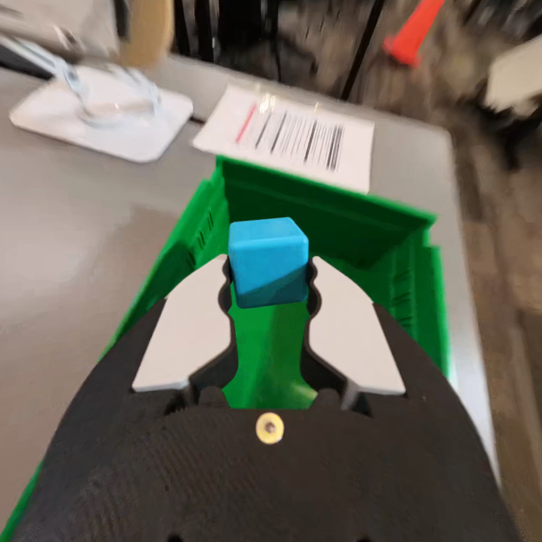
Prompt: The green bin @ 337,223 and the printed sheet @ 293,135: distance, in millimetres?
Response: 242 millimetres

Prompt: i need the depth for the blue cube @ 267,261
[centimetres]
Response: 11.7 centimetres

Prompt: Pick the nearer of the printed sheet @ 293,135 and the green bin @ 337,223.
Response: the green bin

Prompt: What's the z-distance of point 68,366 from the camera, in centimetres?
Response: 21.5 centimetres

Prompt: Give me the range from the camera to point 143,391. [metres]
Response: 0.061 metres

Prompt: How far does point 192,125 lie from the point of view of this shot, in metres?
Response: 0.377 metres

